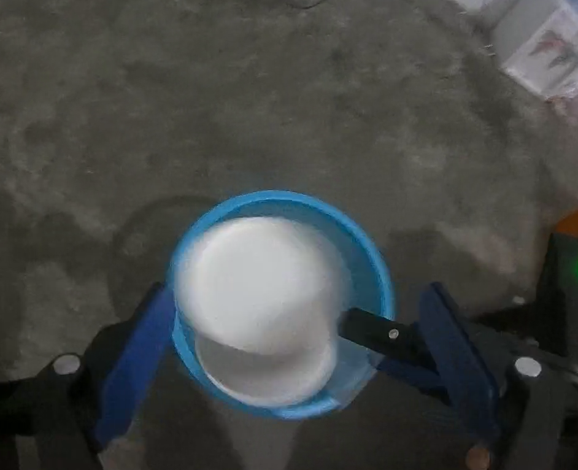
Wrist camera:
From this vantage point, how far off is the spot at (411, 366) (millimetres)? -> 191
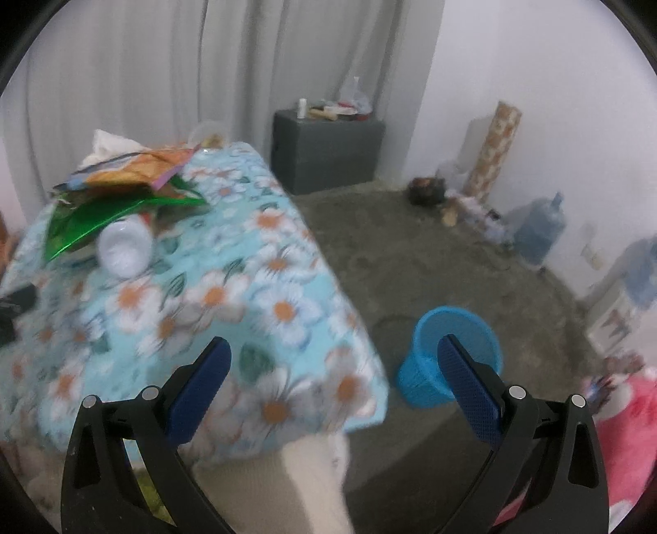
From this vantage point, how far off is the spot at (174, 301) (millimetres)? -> 190
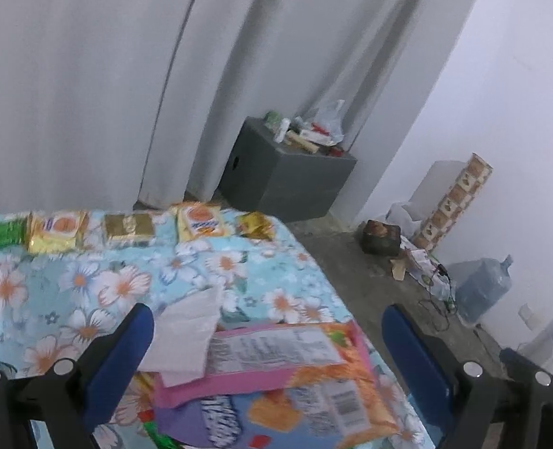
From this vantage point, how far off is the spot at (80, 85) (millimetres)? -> 657
